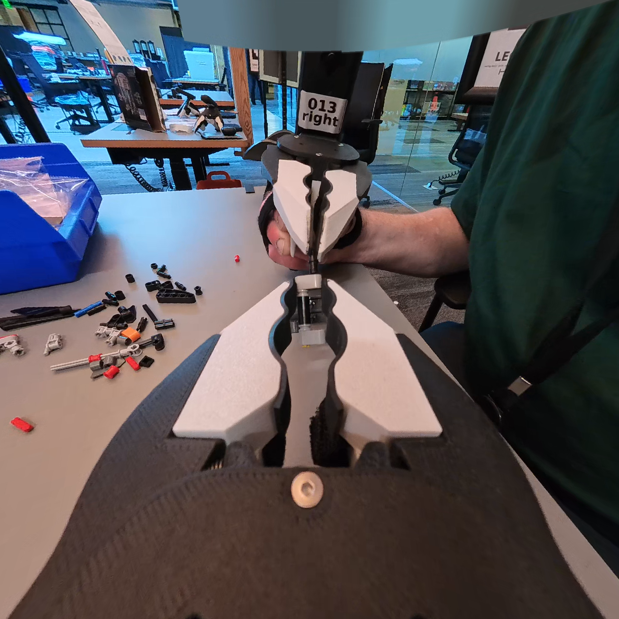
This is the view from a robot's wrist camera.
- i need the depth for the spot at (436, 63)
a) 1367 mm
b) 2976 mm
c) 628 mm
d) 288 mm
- b)
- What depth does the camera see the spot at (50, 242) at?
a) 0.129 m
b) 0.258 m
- b)
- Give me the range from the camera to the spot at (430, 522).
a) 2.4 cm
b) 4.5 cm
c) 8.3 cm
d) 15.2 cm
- b)
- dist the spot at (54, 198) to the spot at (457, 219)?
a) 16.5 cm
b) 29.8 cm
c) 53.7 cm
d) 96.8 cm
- c)
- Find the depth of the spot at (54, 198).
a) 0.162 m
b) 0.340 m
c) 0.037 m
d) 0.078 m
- b)
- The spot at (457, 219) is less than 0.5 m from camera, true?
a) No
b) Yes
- b)
